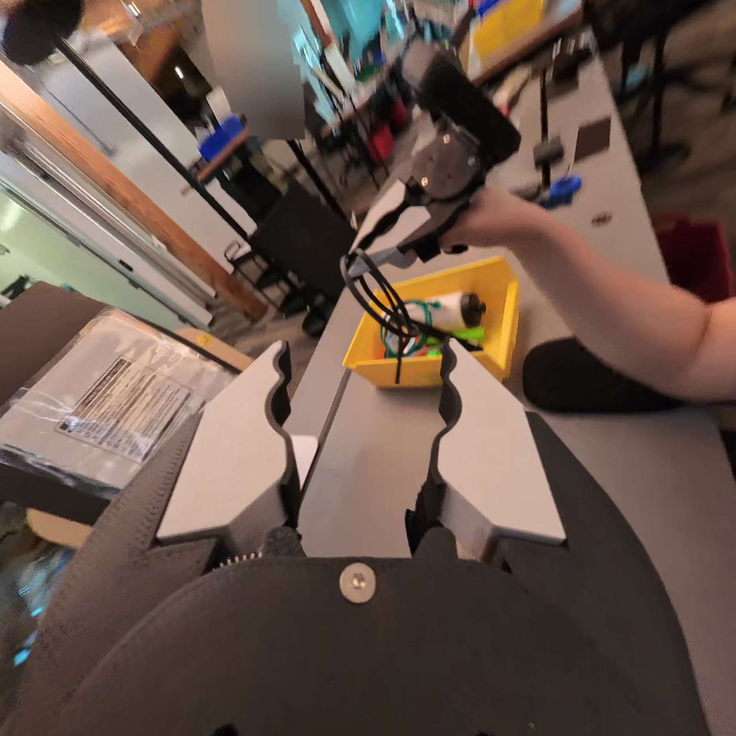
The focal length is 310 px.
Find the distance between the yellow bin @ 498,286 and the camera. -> Around 579 mm.
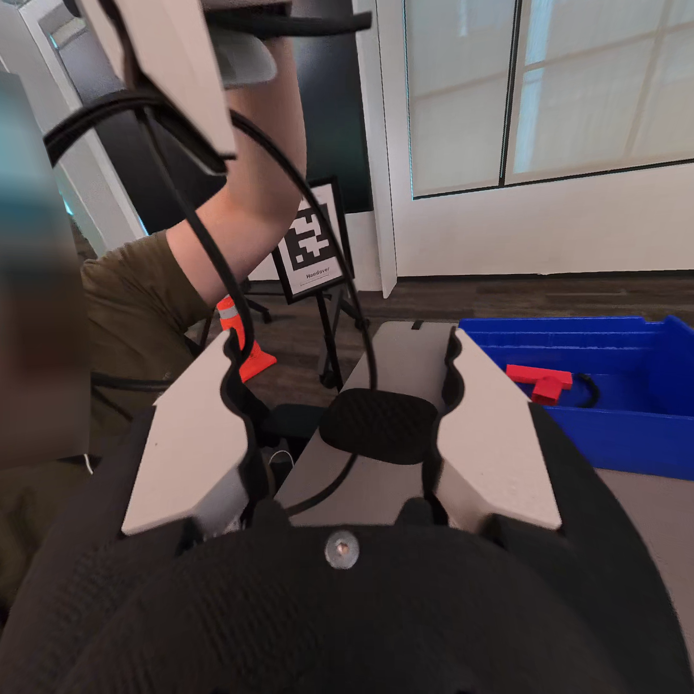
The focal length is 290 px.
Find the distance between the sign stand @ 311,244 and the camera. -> Around 846 mm.
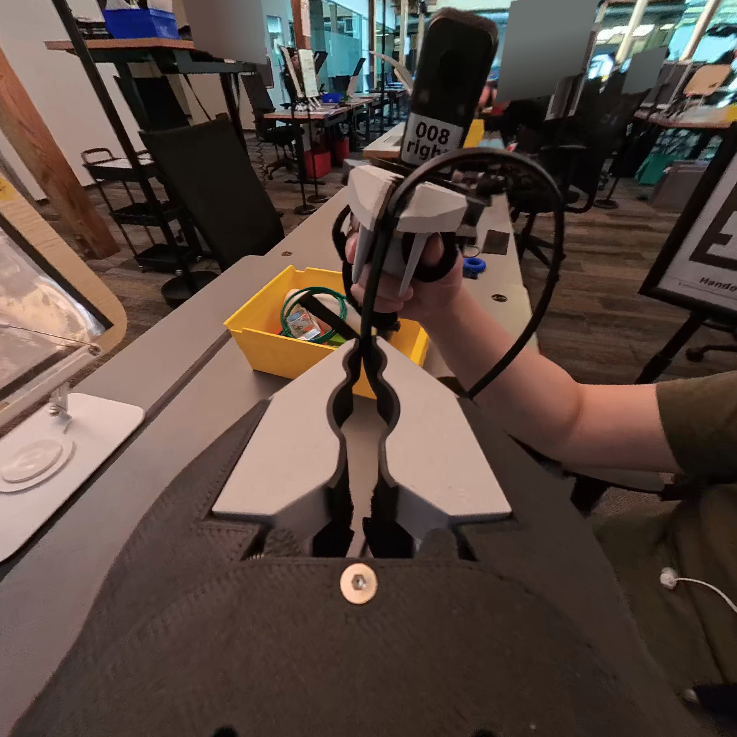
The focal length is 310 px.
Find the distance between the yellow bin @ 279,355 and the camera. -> Around 475 mm.
